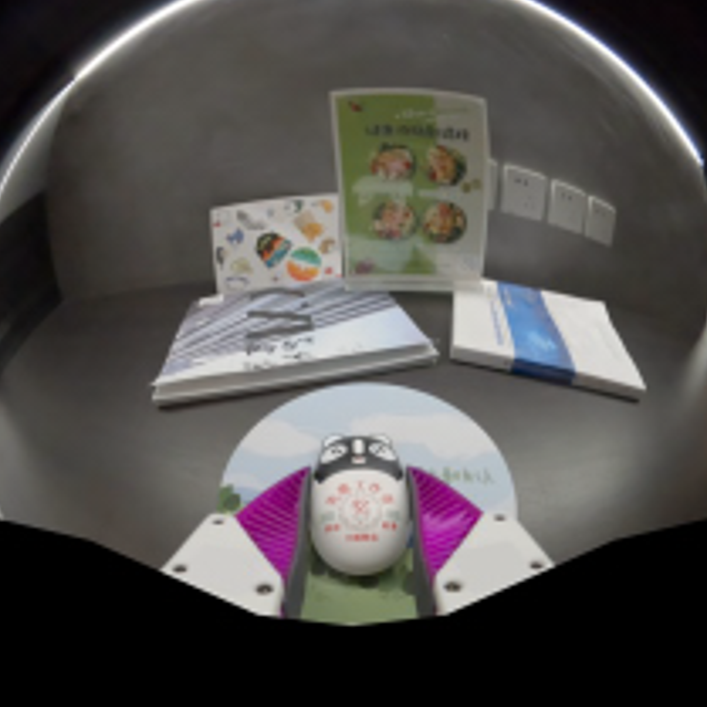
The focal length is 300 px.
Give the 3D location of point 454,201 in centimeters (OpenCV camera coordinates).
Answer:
(14.3, -21.5, 36.1)

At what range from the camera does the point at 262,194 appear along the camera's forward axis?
43.7 centimetres

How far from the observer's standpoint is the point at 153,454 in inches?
8.22

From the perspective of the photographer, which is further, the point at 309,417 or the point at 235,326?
the point at 235,326

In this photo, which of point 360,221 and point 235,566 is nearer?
point 235,566

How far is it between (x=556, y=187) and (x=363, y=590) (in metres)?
0.616

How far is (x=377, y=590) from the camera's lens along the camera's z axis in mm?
132

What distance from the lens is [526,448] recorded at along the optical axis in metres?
0.218

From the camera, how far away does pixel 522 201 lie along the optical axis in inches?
15.77

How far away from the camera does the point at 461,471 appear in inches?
7.96

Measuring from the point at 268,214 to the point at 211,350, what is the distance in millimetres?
249

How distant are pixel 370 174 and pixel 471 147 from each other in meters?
0.151

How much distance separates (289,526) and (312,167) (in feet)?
1.591

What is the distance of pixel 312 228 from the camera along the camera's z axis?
1.470 feet

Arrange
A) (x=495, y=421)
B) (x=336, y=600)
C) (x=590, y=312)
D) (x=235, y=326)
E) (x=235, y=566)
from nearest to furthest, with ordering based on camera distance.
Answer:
(x=235, y=566) → (x=336, y=600) → (x=495, y=421) → (x=235, y=326) → (x=590, y=312)

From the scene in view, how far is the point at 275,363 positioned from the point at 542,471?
10.41 inches

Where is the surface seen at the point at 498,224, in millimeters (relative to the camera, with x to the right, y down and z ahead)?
(253, -225, 436)

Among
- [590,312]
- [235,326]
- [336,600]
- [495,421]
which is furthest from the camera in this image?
[590,312]

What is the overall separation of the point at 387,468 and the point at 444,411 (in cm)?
12.9

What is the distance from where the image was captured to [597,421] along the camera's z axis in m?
0.231

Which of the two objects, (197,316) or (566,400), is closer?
(566,400)

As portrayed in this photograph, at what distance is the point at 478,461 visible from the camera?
208 mm

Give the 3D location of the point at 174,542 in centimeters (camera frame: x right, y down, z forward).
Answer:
(-12.8, 13.4, 14.6)
